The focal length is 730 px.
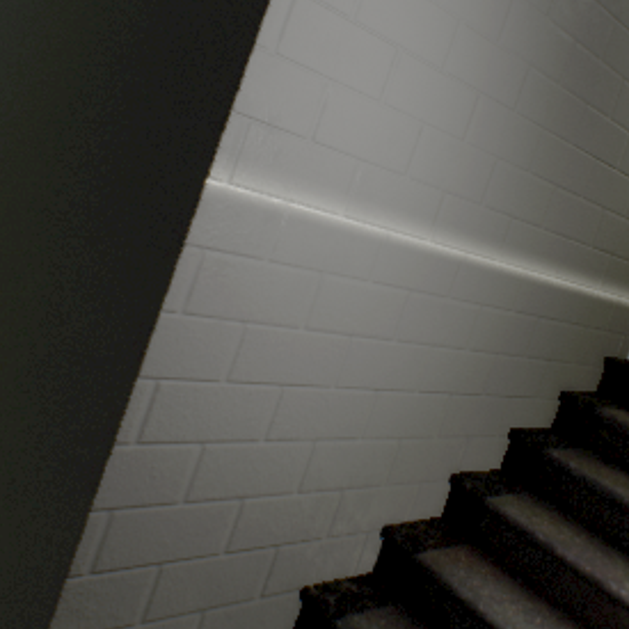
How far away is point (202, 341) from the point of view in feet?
6.23

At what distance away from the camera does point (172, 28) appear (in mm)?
650

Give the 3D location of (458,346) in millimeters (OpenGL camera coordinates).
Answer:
(514, -94, -2604)

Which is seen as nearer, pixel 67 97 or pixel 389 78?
pixel 67 97

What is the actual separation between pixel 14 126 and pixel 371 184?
1508 mm

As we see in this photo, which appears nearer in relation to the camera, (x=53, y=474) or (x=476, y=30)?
(x=53, y=474)

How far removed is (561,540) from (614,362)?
3.48 feet

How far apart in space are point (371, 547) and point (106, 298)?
7.10 feet

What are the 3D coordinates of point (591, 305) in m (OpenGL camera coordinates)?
(1.20, 0.06, -3.12)

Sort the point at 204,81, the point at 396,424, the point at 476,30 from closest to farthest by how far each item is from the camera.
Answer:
the point at 204,81 < the point at 476,30 < the point at 396,424

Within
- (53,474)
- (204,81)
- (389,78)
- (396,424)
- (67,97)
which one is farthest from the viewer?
(396,424)

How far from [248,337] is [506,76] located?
3.85 feet

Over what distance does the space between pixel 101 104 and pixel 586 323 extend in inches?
113

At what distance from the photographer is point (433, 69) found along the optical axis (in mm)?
2036

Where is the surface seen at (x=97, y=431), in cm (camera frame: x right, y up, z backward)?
(-21, -10, -76)

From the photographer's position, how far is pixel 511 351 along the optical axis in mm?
2832

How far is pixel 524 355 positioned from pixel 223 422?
4.53 ft

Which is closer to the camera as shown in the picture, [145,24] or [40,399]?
[145,24]

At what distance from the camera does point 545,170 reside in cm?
257

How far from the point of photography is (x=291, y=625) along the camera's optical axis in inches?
101

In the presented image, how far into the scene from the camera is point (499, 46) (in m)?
2.18

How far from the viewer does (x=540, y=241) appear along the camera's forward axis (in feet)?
8.87

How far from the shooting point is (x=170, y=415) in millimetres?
1926
